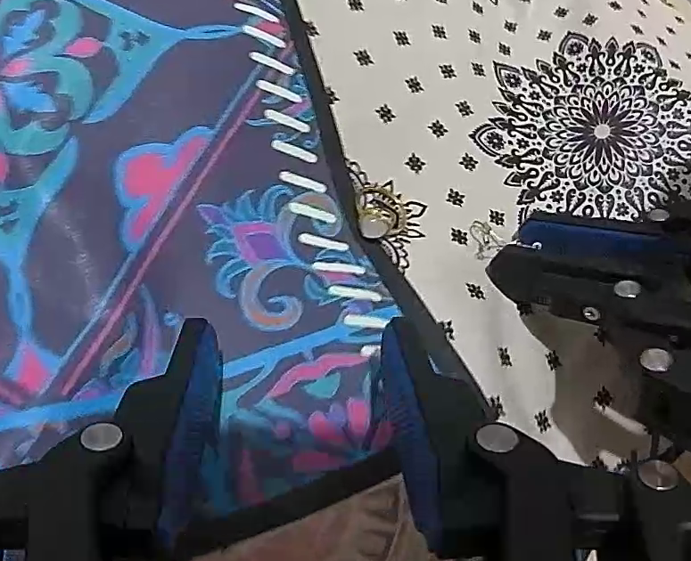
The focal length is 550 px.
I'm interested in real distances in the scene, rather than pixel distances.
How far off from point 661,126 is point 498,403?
12.6 cm

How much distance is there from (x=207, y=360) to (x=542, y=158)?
14.8 centimetres

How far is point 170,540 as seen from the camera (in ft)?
0.233

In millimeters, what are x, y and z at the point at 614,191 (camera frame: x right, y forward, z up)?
(98, 180, 29)

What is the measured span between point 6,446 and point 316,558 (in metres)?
0.074

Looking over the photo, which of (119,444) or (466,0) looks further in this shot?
(466,0)

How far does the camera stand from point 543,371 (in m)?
0.159

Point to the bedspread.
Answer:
[568, 52]

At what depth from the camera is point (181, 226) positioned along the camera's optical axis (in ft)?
0.464

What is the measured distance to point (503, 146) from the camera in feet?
0.640

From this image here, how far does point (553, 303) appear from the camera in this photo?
0.477ft

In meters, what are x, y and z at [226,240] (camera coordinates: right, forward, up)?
(-0.032, 0.146, 0.010)

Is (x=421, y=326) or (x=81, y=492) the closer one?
(x=81, y=492)

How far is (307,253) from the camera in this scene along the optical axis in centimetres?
15.4

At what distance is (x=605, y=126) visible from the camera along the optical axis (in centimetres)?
18.8

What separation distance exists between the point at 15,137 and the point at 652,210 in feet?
0.671

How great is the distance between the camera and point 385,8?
0.189 metres
